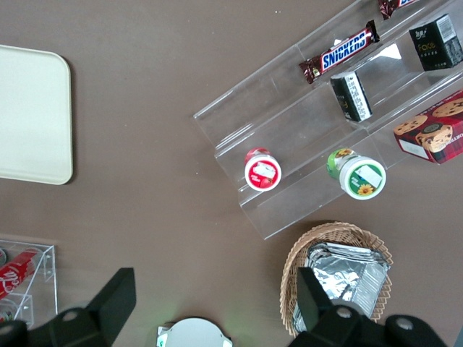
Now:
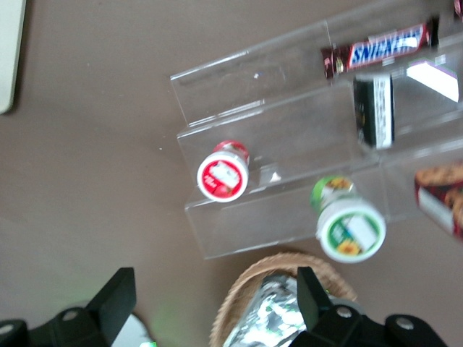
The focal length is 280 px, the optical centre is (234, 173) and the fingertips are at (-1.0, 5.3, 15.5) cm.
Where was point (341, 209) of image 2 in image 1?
[352, 165]
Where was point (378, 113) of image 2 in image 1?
[355, 98]
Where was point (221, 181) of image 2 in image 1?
[263, 176]
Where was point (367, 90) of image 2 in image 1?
[342, 84]
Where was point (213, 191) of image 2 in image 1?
[259, 185]
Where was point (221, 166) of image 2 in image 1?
[260, 165]
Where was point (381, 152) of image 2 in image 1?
[366, 123]
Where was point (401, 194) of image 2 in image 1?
[389, 148]
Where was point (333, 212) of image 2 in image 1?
[347, 169]
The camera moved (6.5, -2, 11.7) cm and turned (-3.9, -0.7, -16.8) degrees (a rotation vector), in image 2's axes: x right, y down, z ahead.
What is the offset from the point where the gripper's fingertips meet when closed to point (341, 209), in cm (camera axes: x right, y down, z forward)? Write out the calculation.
In image 1: (352, 165)
Lens distortion: small
With the camera's turn undone = (352, 165) rotated by (3.9, 0.7, 16.8) degrees = (356, 181)
Parallax in y = 181 − 209 = -28 px
Pixels from centre = 181 − 173 = 8 px
Depth = (focal length × move down − pixels from centre × move ahead) ÷ parallax = (280 × (-2) − 8 × 11.7) ÷ (-28) = (-560 − 93.6) ÷ (-28) = -653.6 ÷ (-28) = 23.3 cm
Right of the camera = (x − centre x) × depth ÷ focal length = (341 − 234) × 23.3 ÷ 280 = 8.9 cm
Down from the camera = (y − centre y) × depth ÷ focal length = (209 − 173) × 23.3 ÷ 280 = 3.0 cm
Offset = (right, down, depth) − fingertips = (8.9, 3.0, 23.3) − (-1.0, 5.3, 15.5) = (9.9, -2.3, 7.8) cm
Between the fingers? no
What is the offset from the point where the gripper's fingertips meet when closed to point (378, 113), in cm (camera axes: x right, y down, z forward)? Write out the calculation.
In image 1: (355, 98)
Lens distortion: small
With the camera's turn undone = (355, 98) rotated by (3.9, 0.7, 16.8) degrees = (381, 117)
Parallax in y = 117 − 113 = 4 px, too small to triangulate
Depth by eye ≈ 29.1 cm
Right of the camera = (x − centre x) × depth ÷ focal length = (378 − 234) × 29.1 ÷ 280 = 15.0 cm
Down from the camera = (y − centre y) × depth ÷ focal length = (113 − 173) × 29.1 ÷ 280 = -6.2 cm
Offset = (right, down, depth) − fingertips = (15.0, -6.2, 29.1) − (-1.0, 5.3, 15.5) = (16.0, -11.5, 13.6) cm
Between the fingers? no
